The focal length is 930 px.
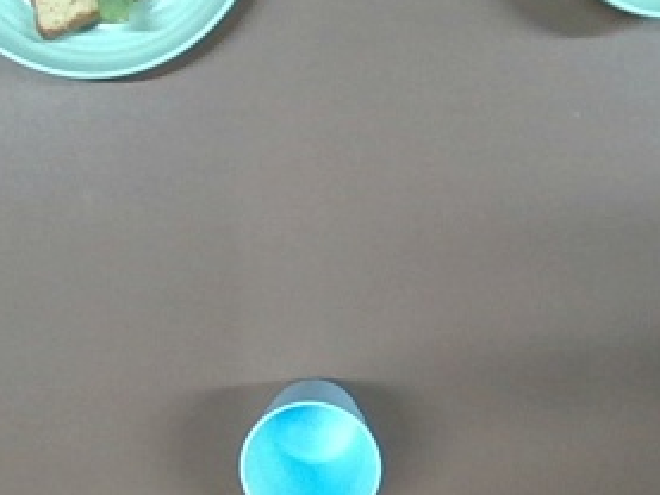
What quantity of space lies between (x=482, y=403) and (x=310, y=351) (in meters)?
0.113

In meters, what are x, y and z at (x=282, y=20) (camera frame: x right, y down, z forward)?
(-0.028, -0.131, 0.546)

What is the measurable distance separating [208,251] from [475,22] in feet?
0.676

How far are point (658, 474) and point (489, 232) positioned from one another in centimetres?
19.4

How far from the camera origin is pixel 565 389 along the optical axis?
58.0cm

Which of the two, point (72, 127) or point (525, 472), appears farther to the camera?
point (525, 472)

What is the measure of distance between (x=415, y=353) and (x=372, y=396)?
0.038 m

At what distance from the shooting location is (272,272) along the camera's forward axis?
56.5 centimetres

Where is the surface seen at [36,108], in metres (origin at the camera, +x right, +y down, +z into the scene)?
(-0.174, -0.082, 0.548)

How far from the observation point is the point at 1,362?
0.567 metres

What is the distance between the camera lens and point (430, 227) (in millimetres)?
564

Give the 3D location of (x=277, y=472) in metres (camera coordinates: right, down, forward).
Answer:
(-0.032, 0.137, 0.553)

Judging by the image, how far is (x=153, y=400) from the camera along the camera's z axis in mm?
573

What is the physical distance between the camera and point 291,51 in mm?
548

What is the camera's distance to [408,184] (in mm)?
560

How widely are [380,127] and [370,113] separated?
0.010 metres

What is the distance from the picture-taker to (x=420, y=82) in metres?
0.553

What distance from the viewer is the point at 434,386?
57.7 cm

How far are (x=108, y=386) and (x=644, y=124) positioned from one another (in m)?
0.362
